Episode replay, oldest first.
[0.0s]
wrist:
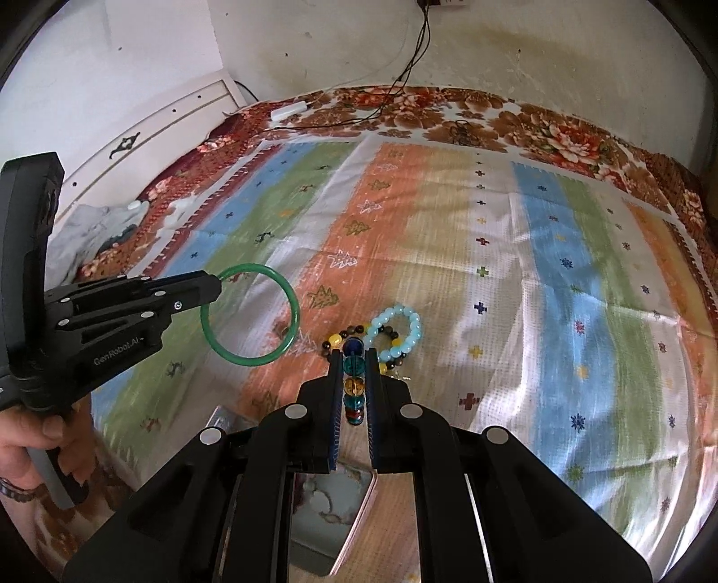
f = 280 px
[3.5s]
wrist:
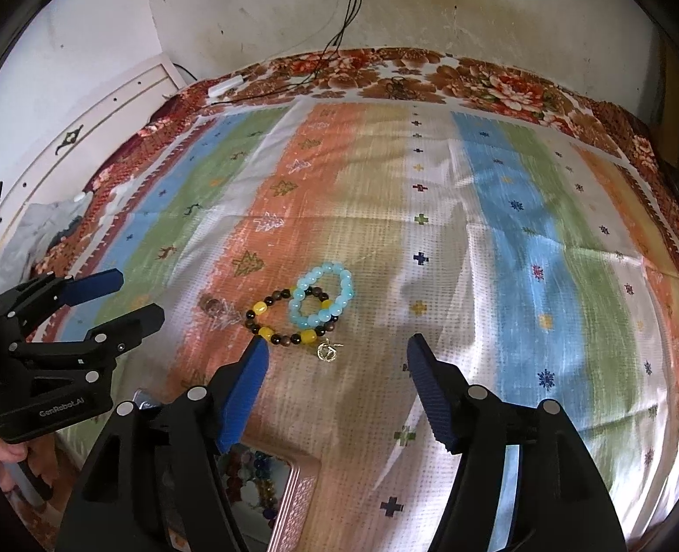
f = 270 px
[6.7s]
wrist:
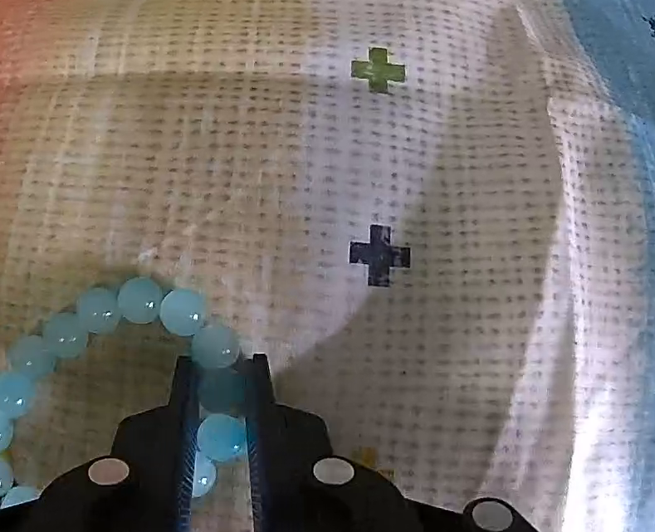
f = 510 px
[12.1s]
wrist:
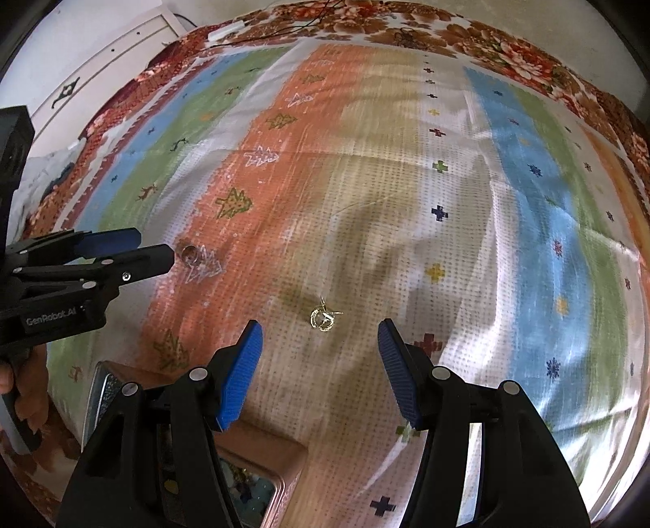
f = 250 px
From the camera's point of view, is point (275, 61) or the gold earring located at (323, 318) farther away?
Out of the gold earring located at (323, 318) and point (275, 61), the one further from the camera is point (275, 61).

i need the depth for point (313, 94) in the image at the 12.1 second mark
Looking through the camera, point (313, 94) in the image at the 12.1 second mark is about 30.2 cm away.

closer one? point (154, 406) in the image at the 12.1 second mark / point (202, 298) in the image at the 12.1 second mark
Of point (154, 406) in the image at the 12.1 second mark and point (202, 298) in the image at the 12.1 second mark, nearest the camera position is point (154, 406) in the image at the 12.1 second mark.

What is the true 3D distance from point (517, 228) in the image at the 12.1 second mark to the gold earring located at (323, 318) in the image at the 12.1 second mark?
Going straight from point (517, 228) in the image at the 12.1 second mark to the gold earring located at (323, 318) in the image at the 12.1 second mark covers 19.5 cm.

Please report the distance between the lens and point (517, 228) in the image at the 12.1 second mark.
The distance from the camera to point (517, 228) in the image at the 12.1 second mark is 18.0 cm.

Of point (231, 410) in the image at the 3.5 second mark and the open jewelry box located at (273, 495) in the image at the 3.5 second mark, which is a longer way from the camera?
Of the two, point (231, 410) in the image at the 3.5 second mark and the open jewelry box located at (273, 495) in the image at the 3.5 second mark, the farther is the open jewelry box located at (273, 495) in the image at the 3.5 second mark.

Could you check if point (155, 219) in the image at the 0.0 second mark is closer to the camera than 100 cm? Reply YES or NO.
YES

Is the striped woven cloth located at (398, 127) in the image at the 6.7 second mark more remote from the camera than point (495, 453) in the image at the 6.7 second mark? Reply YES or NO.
YES

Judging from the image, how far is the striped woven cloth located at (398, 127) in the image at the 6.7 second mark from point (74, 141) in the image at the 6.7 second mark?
In the real scene, the striped woven cloth located at (398, 127) in the image at the 6.7 second mark and point (74, 141) in the image at the 6.7 second mark are separated by 9.6 cm, point to point.

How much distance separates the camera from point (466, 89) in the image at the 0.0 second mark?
In camera coordinates, point (466, 89) in the image at the 0.0 second mark has a depth of 68.9 cm.

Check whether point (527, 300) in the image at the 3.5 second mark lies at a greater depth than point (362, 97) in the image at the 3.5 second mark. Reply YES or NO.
NO

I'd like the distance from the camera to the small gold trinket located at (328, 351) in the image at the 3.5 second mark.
Measured from the camera, the small gold trinket located at (328, 351) in the image at the 3.5 second mark is 23.0 cm away.

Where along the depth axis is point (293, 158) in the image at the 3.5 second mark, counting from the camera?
The estimated depth of point (293, 158) in the image at the 3.5 second mark from the camera is 42.2 cm.

